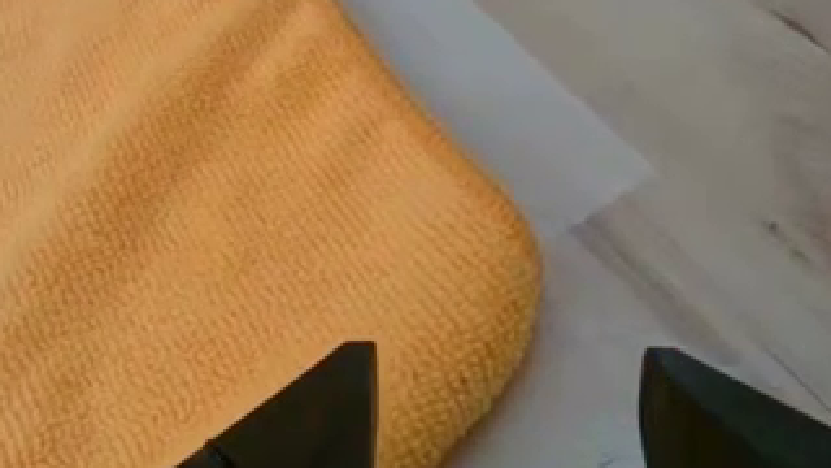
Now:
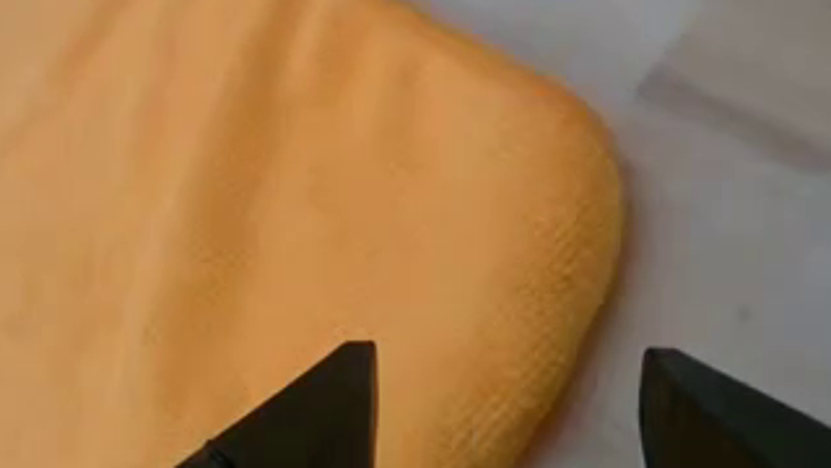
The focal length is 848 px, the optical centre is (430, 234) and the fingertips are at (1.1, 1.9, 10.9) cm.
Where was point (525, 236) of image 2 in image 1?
[439, 326]
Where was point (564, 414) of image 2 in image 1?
out of view
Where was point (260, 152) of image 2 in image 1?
[193, 144]
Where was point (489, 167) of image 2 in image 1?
[420, 248]
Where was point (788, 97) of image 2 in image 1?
[700, 285]
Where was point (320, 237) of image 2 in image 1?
[228, 251]
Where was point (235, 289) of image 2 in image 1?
[118, 271]
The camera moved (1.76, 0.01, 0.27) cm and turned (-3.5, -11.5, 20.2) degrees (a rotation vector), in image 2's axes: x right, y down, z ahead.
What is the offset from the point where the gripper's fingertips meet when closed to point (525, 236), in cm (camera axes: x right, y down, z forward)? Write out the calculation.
Match in image 1: (439, 326)
Lens distortion: small
Without the rotation = (439, 326) rotated by (3.5, 11.5, -20.2) degrees = (631, 237)
Parallax in x = 631 - 525 = 106 px
Pixels from centre = 631 - 430 = 201 px
Depth = (focal length * move right - pixels from centre * move ahead) / parallax = (848 * 1.76 - 201 * 0.27) / 106 = (1492.48 - 54.27) / 106 = 1438.21 / 106 = 13.6 cm
Right of the camera = (x - centre x) * depth / focal length = (525 - 430) * 13.6 / 848 = 1.5 cm
Down from the camera = (y - centre y) * depth / focal length = (236 - 234) * 13.6 / 848 = 0.0 cm
Offset = (right, down, depth) - fingertips = (1.5, 0.0, 13.6) - (1.1, 1.9, 10.9) = (0.4, -1.9, 2.7) cm
Between the fingers? no
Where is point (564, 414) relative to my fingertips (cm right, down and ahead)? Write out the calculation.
Match in image 1: out of view, so can't triangulate
Depth by eye: about 13.2 cm
Right of the camera = (x - centre x) * depth / focal length = (564 - 430) * 13.2 / 848 = 2.1 cm
Down from the camera = (y - centre y) * depth / focal length = (414 - 234) * 13.2 / 848 = 2.8 cm
Offset = (right, down, depth) - fingertips = (2.1, 2.8, 13.2) - (1.1, 1.9, 10.9) = (1.0, 0.9, 2.3) cm
Between the fingers? no
